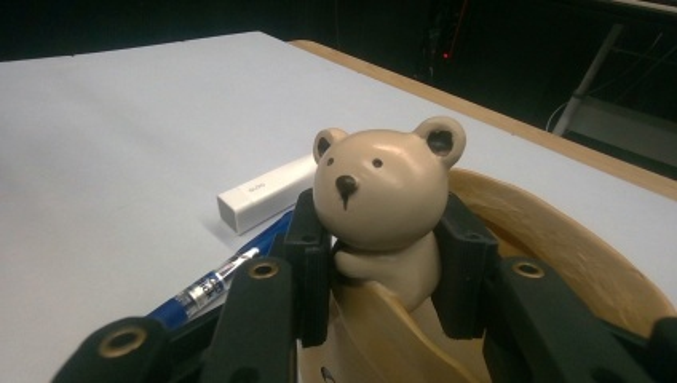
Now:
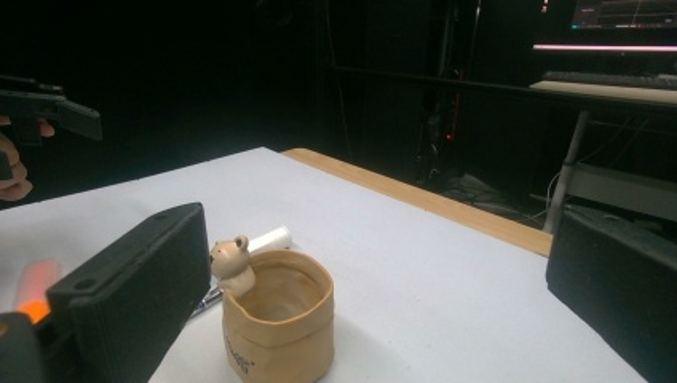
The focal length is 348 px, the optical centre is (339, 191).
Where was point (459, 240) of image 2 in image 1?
[578, 179]
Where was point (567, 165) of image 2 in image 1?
[577, 97]
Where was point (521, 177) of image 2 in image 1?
[521, 107]
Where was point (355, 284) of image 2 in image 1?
hidden
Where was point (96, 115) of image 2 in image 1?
moved
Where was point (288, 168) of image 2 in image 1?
[304, 61]
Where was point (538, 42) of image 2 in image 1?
out of view
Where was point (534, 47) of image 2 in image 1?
out of view
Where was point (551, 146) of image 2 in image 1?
[562, 74]
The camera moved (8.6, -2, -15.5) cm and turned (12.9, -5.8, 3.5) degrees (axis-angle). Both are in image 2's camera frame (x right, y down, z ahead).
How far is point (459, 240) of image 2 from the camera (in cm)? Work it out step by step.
In image 1: (578, 179)
Lens distortion: small
Without the rotation = (578, 179) rotated by (-12.9, 5.8, -3.5) degrees = (639, 243)
Parallax in x = 639 - 459 = 180 px
Pixels from centre = 639 - 339 = 300 px
Depth = (focal length · move right - pixels from centre · move ahead) / parallax = (348 · 8.6 - 300 · (-15.5)) / 180 = (2992.8 - (-4650)) / 180 = 7642.8 / 180 = 42.5 cm
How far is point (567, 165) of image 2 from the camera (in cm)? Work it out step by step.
In image 1: (577, 97)
Lens distortion: small
Without the rotation = (577, 97) rotated by (-12.9, 5.8, -3.5) degrees = (617, 158)
Parallax in x = 617 - 567 = 50 px
Pixels from centre = 617 - 339 = 278 px
Depth = (focal length · move right - pixels from centre · move ahead) / parallax = (348 · 8.6 - 278 · (-15.5)) / 50 = (2992.8 - (-4309)) / 50 = 7301.8 / 50 = 146.0 cm
